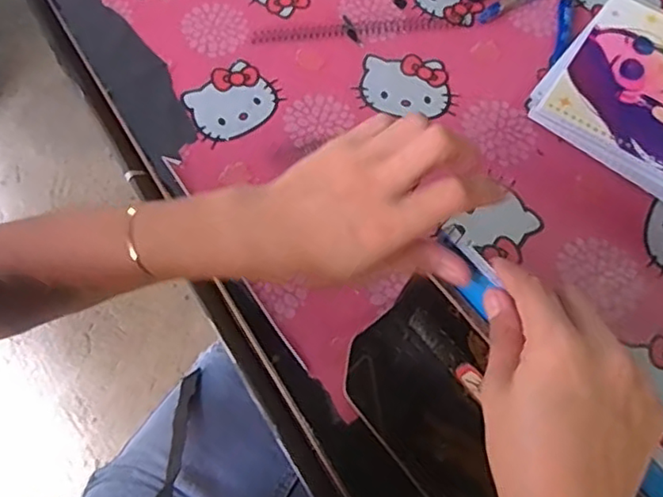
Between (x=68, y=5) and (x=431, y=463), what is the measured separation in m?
0.54

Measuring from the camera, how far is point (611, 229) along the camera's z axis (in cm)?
54.2

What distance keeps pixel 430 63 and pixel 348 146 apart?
28.4 centimetres

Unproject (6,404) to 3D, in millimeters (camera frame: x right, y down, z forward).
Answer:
(-708, 335, 1366)

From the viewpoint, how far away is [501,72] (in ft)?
1.94

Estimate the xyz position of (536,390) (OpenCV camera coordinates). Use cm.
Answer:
(9.2, 6.3, 29.6)

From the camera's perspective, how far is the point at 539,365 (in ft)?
0.98

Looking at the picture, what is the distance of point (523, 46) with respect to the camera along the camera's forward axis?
0.60m

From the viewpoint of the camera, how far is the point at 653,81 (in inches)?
20.04

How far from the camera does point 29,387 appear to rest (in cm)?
135.9

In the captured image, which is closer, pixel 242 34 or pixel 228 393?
pixel 242 34

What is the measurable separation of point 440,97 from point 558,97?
0.12 meters

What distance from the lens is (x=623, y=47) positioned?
0.52 m

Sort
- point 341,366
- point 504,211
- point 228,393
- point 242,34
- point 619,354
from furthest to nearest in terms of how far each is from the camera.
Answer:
point 228,393 > point 242,34 > point 504,211 > point 341,366 > point 619,354

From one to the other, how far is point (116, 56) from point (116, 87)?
37 mm

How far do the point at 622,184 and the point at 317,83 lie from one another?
0.28 meters

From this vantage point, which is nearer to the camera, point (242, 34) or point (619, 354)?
point (619, 354)

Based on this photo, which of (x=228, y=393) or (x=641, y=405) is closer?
(x=641, y=405)

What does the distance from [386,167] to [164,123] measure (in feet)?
0.94

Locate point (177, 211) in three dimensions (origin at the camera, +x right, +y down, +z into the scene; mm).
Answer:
(-91, -23, 366)

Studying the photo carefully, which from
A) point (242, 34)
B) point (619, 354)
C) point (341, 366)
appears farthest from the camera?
point (242, 34)

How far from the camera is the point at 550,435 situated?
0.29 m

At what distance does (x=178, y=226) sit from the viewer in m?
0.36
